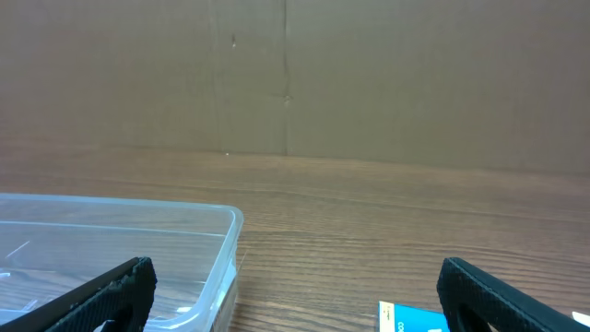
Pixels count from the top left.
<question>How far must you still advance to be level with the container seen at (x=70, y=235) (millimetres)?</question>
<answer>188 millimetres</answer>
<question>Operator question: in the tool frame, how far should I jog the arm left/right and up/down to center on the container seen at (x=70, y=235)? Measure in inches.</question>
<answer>9.6 inches to the left, then 5.2 inches down</answer>
